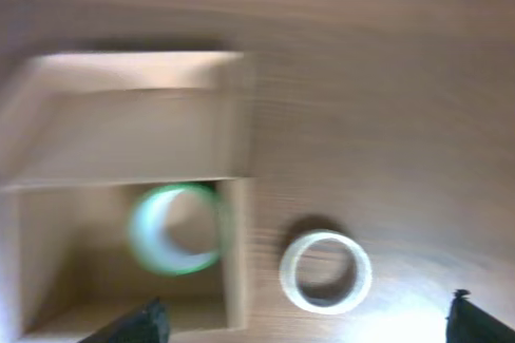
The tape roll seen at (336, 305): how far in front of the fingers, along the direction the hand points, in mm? 234
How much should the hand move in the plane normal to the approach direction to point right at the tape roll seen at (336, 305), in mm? 31 right; 217 down
